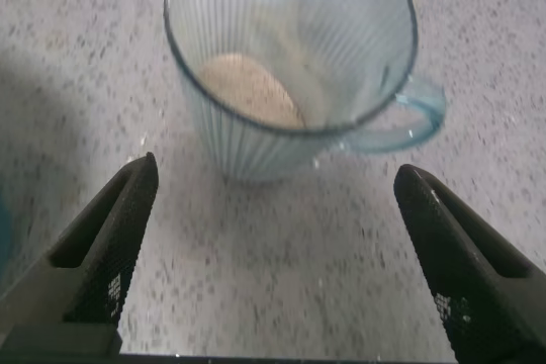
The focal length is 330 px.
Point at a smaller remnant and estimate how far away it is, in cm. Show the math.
Position in the image: (251, 89)
Opposite edges: (209, 61), (302, 124)
Apparent span = sqrt((302 - 209)^2 + (124 - 61)^2) = 112 px
Actual span: about 7.2 cm
Depth = focal length * actual span / apparent span = 330 * 7.2 / 112 = 21.2 cm
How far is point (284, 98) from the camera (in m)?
0.215
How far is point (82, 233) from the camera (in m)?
0.085
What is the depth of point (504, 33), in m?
0.248
